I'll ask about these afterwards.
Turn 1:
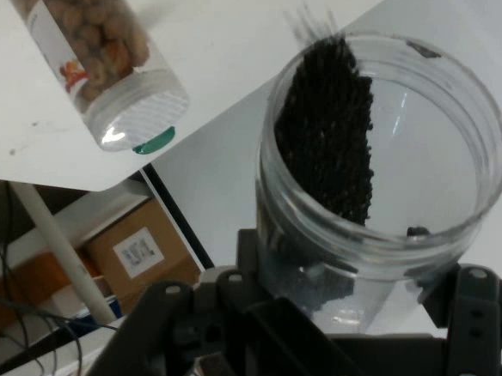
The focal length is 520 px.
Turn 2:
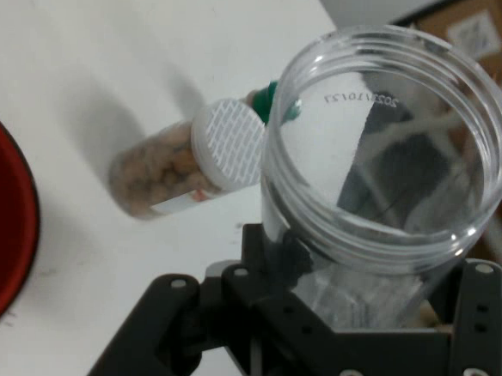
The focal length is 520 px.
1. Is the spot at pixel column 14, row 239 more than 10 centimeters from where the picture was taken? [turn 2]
Yes.
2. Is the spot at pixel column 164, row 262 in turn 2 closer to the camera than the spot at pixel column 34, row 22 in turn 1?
No.
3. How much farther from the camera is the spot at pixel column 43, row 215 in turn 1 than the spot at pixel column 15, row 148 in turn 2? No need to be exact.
85 centimeters.
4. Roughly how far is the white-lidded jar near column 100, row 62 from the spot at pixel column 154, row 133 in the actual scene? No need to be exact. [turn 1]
6 centimeters.
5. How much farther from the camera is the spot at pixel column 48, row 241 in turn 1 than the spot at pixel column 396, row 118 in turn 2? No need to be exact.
97 centimeters.
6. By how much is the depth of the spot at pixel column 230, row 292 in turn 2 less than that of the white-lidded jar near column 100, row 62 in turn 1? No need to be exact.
17 centimeters.
